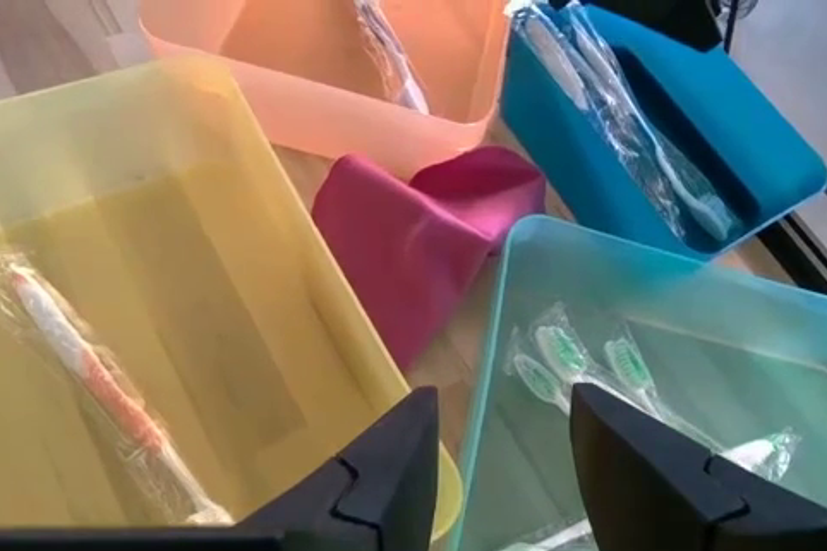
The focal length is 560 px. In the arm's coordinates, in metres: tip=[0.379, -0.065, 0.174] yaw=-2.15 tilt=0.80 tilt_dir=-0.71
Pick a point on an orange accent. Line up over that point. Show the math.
Orange accent: pixel (90, 371)
Spot straight below the gripper: (432, 500)
Error right in the picture ≈ -0.163 m
Error up in the picture ≈ 0.050 m
Picture right, in the arm's axes = (cos(yaw), sin(yaw)) = (cos(-2.15), sin(-2.15)) = (-0.547, -0.837)
Picture up, in the arm's axes = (-sin(yaw), cos(yaw)) = (0.837, -0.547)
Move = error right · picture right + error up · picture up = -0.163 · (-0.547, -0.837) + 0.050 · (0.837, -0.547) = (0.131, 0.109) m
New position = tip + move = (0.379, -0.065) + (0.131, 0.109) = (0.510, 0.044) m
Length of the move = √(0.131² + 0.109²) = 0.170 m
Already lined up (within 0.02 m)? 0.170 ≥ 0.02, so no
